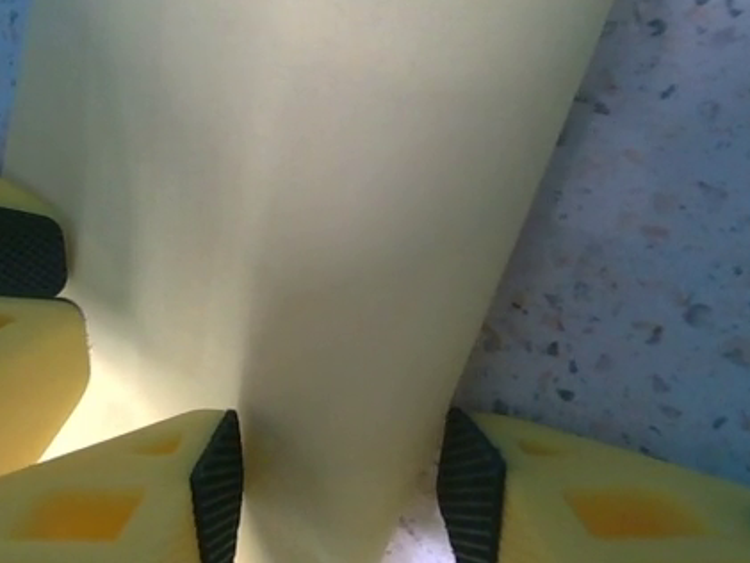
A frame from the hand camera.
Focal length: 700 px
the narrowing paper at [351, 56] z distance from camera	9.1 cm
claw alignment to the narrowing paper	0.0 cm right; 4.7 cm up
